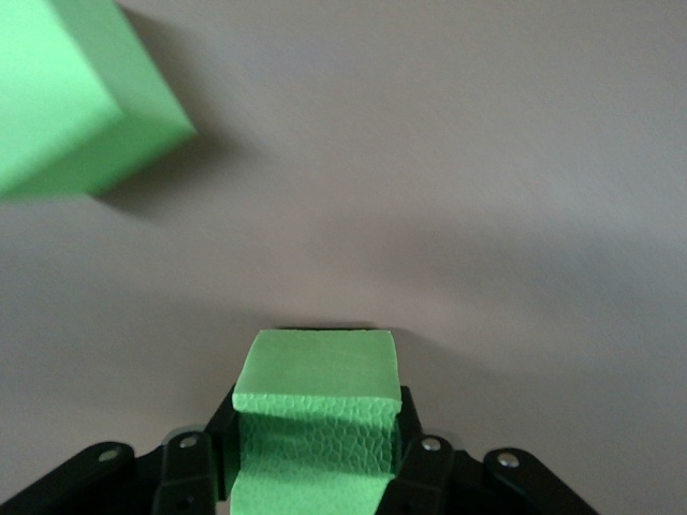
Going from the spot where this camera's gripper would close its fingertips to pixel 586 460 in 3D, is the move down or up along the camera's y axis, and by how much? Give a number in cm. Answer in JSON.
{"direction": "down", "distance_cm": 3.6}

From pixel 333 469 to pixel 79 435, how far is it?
156mm

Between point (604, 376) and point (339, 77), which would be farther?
point (604, 376)

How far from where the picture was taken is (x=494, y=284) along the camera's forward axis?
0.623ft

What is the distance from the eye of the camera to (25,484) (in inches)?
8.53

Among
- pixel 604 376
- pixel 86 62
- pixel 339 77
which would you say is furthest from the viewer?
pixel 604 376

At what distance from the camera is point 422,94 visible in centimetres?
17.6

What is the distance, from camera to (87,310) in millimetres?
198

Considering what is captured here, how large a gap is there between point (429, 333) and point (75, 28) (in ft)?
0.575

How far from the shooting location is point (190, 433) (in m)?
0.118

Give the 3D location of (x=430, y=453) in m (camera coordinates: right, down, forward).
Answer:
(0.023, 0.051, 0.111)

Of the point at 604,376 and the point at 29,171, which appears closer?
the point at 29,171

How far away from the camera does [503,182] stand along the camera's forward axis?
0.181 m

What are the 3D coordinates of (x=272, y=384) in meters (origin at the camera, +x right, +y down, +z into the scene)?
(-0.024, 0.039, 0.132)

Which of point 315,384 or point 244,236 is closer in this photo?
point 315,384

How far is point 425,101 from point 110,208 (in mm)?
149

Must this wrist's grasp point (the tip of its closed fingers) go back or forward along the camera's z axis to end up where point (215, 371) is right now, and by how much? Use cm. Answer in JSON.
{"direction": "forward", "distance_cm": 3.7}

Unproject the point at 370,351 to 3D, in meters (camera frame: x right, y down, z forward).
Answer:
(0.009, 0.033, 0.156)

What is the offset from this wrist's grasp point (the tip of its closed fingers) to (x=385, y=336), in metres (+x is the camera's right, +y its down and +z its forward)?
(0.026, -0.032, 0.006)

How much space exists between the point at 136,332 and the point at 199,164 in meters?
0.086

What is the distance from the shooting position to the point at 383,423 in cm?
12.8

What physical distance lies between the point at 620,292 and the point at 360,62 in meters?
0.155

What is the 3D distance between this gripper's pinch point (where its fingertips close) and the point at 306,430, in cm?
3.8

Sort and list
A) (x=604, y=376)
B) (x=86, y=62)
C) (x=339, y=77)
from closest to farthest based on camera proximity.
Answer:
(x=86, y=62)
(x=339, y=77)
(x=604, y=376)

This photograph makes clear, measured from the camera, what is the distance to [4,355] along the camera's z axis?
0.667 ft

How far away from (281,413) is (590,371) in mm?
152

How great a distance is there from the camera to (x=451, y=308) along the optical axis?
19.2 centimetres
